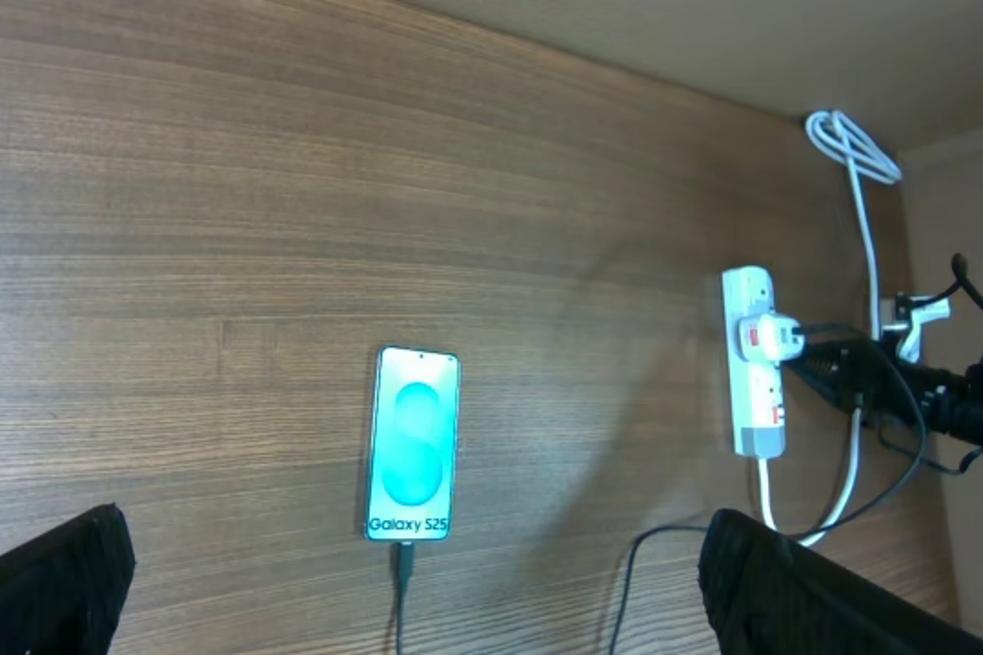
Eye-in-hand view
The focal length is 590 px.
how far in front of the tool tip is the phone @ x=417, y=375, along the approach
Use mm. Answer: About 329 mm, forward only.
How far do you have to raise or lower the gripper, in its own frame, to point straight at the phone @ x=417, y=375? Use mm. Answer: The gripper should go 164 mm down.
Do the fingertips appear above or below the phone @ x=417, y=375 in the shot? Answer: The fingertips appear below the phone @ x=417, y=375 in the shot.
